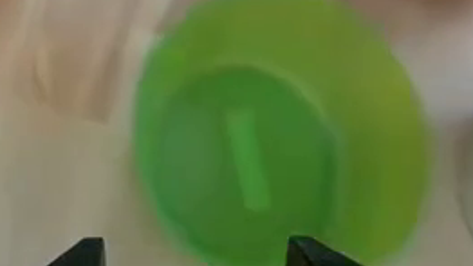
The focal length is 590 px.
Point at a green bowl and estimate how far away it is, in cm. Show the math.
Position in the image: (280, 134)
Edge pixels: (135, 169), (418, 101)
Span in the image = √((418 - 135)² + (169 - 101)²) = 291 px
True span ≈ 12.2 cm
Depth = focal length × true span / span in the image = 590 × 12.2 / 291 = 24.7 cm
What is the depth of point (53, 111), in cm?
24.3
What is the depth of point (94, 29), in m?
0.26
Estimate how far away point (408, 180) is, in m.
0.25
